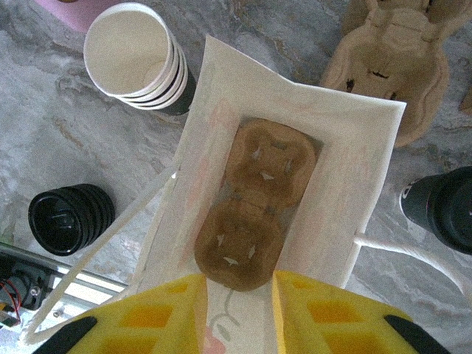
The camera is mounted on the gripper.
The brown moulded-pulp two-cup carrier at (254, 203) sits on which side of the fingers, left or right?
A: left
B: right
B: right
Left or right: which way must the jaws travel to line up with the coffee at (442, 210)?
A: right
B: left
A: right
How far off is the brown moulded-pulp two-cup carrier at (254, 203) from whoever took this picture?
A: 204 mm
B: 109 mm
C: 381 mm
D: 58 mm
C: 381 mm
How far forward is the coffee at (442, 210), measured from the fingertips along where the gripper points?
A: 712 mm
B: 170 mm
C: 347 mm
B: 170 mm
